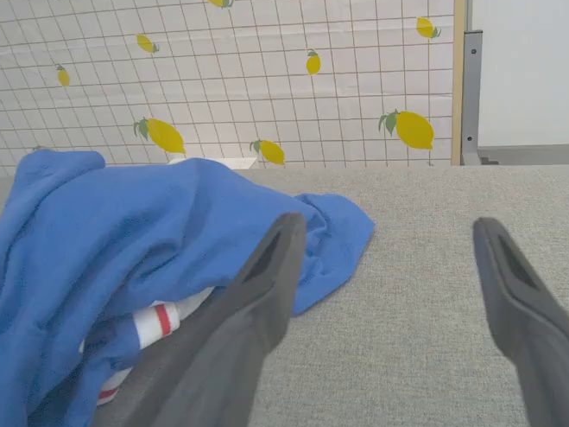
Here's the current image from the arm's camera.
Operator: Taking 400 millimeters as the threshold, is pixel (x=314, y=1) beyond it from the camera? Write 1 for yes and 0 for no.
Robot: 1
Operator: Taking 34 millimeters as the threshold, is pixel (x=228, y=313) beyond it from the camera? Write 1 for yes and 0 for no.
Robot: 1
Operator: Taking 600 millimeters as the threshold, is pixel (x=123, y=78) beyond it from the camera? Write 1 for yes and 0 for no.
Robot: 1
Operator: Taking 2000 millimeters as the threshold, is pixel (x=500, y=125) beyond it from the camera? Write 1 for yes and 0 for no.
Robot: 0
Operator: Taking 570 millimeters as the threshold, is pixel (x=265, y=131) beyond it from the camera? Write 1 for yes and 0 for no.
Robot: 1
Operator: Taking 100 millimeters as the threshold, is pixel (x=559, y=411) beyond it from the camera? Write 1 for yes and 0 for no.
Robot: 0
